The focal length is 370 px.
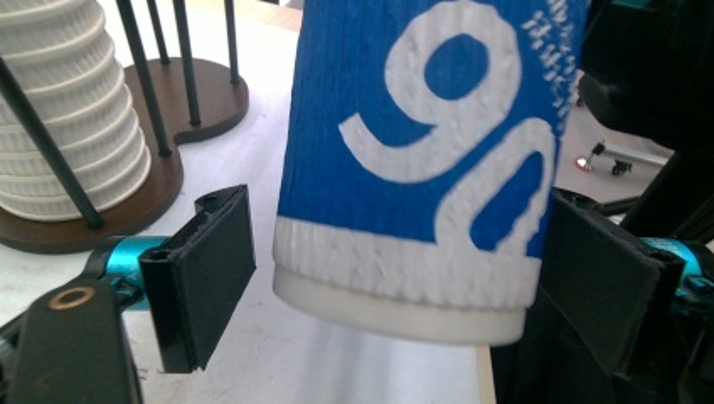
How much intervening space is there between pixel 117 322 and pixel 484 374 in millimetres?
186

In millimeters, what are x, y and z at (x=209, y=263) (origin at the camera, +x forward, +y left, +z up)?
(76, 31, -13)

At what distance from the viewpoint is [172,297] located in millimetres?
67

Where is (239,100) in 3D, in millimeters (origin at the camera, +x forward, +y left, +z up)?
(299, 96, 83)

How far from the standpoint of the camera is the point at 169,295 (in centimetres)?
6.7

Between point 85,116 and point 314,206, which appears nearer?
point 314,206

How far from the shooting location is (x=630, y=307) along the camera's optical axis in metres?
0.07

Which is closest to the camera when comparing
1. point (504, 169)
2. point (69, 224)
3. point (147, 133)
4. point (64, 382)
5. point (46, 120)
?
point (64, 382)

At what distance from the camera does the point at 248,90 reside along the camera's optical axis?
1.023 ft

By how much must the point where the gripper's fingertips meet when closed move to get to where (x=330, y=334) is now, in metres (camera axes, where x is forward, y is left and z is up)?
(0.081, 0.024, -0.068)

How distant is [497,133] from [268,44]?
0.38 metres

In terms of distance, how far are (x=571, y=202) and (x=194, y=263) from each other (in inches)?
3.30

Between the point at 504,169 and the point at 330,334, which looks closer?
the point at 504,169

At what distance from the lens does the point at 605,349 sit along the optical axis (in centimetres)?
7.2

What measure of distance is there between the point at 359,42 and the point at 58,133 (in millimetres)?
156

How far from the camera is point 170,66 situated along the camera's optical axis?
12.35 inches

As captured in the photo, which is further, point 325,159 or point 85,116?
point 85,116

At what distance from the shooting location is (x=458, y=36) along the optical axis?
0.08m

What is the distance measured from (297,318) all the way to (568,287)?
0.14m

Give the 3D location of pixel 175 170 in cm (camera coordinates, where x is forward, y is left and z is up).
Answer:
(23.6, 11.8, 2.0)

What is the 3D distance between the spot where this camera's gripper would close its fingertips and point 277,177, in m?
0.17

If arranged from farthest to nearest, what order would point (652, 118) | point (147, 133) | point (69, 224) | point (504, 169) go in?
point (652, 118), point (147, 133), point (69, 224), point (504, 169)

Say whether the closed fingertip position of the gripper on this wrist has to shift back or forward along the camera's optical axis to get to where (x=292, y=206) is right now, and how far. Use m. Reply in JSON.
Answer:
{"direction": "back", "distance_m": 0.018}

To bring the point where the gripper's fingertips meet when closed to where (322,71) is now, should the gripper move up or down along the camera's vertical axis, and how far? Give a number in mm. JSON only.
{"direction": "up", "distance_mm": 33}

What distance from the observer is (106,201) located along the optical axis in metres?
0.20

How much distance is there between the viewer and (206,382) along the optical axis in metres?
0.17

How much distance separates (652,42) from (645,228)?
11.00 inches
